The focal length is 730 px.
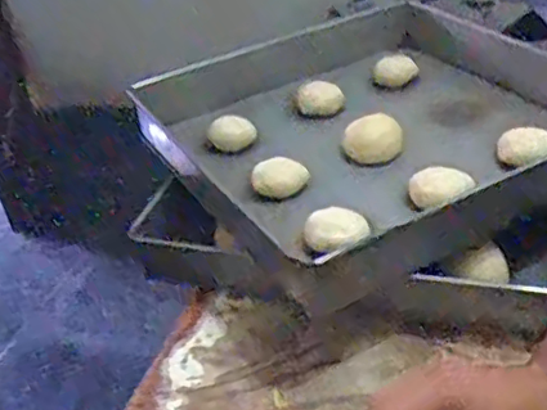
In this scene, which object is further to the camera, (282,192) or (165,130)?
(165,130)

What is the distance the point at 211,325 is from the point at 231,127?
0.846 feet

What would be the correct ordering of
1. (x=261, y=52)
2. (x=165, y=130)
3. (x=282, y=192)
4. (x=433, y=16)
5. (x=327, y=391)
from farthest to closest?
(x=433, y=16)
(x=261, y=52)
(x=165, y=130)
(x=282, y=192)
(x=327, y=391)

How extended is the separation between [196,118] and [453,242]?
0.36 m

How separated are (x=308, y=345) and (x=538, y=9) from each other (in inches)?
28.40

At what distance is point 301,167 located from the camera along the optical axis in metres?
0.74

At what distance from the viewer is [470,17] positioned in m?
1.11

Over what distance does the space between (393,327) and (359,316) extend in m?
0.03

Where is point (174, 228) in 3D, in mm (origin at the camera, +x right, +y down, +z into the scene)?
(-100, 23, 744)

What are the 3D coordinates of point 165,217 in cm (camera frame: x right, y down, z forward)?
(-10.8, 1.3, 73.7)

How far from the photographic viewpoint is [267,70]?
37.19 inches

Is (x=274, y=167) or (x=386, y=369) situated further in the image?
(x=274, y=167)

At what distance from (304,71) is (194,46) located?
0.17 metres

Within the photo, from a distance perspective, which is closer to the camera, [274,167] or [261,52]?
[274,167]

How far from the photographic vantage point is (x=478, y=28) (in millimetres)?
1109

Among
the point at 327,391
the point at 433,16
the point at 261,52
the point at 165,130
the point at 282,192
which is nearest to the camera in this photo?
the point at 327,391

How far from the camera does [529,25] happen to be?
1.12 meters

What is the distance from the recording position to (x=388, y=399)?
59.8 cm

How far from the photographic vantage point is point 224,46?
891mm

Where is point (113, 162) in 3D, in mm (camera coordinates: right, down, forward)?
(-166, -44, 769)

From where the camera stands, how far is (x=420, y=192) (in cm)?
69.1

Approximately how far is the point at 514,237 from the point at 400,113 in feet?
1.33

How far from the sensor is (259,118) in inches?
34.05
